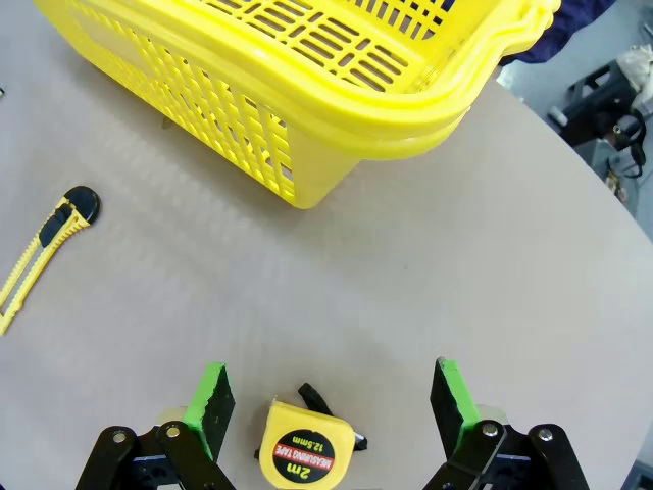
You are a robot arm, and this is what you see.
Q1. Please tell me the depth of the tape measure located at (303,449) as seen from the camera.
A1. 8.4 inches

Q2. Tell me if point (22,411) is farther away than point (420,32). Answer yes or no.
A2. no

Q3. camera to point (104,410) distance pls
A3. 8.6 inches

Q4. How distant is the tape measure located at (303,449) from point (105,209)?
A4. 8.7 inches

Q5. Depth of point (105,209) from the viewer?
A5. 9.7 inches

Q6. How far off is point (327,345) from whoever took this picture?
A6. 9.9 inches

Q7. From where this photo was taken, how far away is point (48,91)?
A7. 10.1 inches

Q8. How far is it from point (420,32) over to point (104,410)?
A8. 15.6 inches

